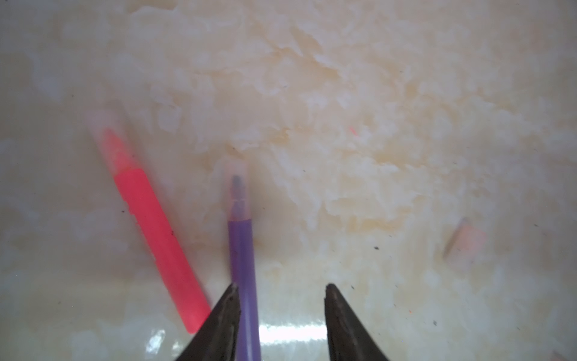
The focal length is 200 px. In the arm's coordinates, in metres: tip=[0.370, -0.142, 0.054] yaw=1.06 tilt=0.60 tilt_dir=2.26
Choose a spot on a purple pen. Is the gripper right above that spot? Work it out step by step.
Purple pen: at (242, 250)
Spot straight below the gripper: (262, 266)
Offset right in the picture ≈ -0.015 m
Offset up in the picture ≈ 0.014 m
Picture right, in the arm's axes = (cos(yaw), sin(yaw)) = (cos(1.06), sin(1.06)) = (0.489, 0.872)
Picture up, in the arm's axes = (-sin(yaw), cos(yaw)) = (-0.872, 0.489)
Move = offset right × picture right + offset up × picture up = -0.015 × (0.489, 0.872) + 0.014 × (-0.872, 0.489) = (-0.020, -0.006) m
New position = tip + move = (0.370, -0.142) + (-0.020, -0.006) = (0.350, -0.148) m
Distance to move = √((-0.020)² + (-0.006)²) = 0.021 m
Lined up (within 0.02 m)? 0.021 ≥ 0.02, so no
